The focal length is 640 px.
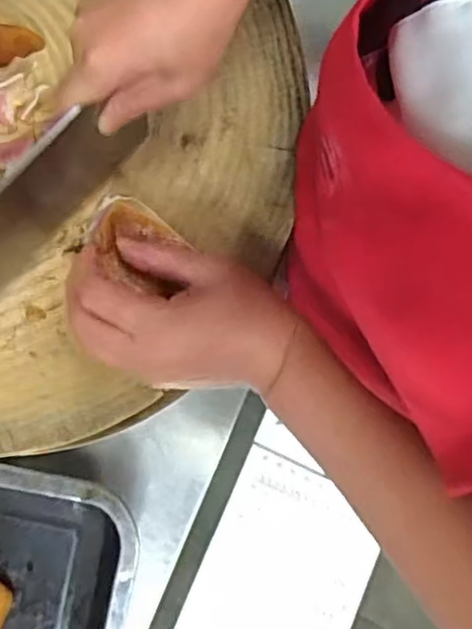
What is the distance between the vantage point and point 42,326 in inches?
16.55

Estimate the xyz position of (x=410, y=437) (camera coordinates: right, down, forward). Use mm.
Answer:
(86, 57, 353)

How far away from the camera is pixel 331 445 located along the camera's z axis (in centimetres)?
37.0

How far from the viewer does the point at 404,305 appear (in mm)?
241

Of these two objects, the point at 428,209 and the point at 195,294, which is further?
the point at 195,294

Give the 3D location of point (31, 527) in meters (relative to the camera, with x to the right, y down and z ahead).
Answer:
(-0.151, 0.148, 0.502)

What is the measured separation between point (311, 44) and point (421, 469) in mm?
362

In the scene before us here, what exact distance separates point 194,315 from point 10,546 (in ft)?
0.864

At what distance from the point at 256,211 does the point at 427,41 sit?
0.240m

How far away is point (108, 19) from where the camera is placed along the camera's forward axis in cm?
29.1

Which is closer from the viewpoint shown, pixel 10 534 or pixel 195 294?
pixel 195 294

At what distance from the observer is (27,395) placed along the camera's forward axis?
0.419 metres

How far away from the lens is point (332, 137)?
0.831 feet

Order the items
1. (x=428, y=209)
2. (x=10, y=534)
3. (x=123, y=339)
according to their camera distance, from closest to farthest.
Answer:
1. (x=428, y=209)
2. (x=123, y=339)
3. (x=10, y=534)

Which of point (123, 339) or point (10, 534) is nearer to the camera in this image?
point (123, 339)

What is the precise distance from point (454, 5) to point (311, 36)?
14.72 inches

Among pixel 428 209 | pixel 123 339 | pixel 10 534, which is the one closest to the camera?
pixel 428 209

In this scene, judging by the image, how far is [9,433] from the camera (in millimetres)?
419

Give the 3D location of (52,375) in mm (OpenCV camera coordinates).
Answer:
(-119, 36, 419)

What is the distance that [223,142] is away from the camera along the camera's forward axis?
0.428 m

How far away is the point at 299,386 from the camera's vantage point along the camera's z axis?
37.4 cm

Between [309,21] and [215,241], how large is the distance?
0.244m

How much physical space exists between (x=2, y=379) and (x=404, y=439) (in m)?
0.244
